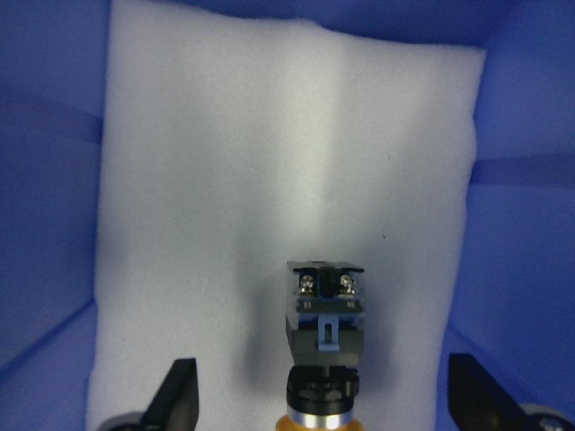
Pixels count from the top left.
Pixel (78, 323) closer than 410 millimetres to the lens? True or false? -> true
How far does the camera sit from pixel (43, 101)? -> 140 millimetres
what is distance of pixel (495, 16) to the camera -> 182 millimetres
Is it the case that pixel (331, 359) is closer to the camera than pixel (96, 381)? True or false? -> true
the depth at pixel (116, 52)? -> 183 millimetres
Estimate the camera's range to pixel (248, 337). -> 203 millimetres
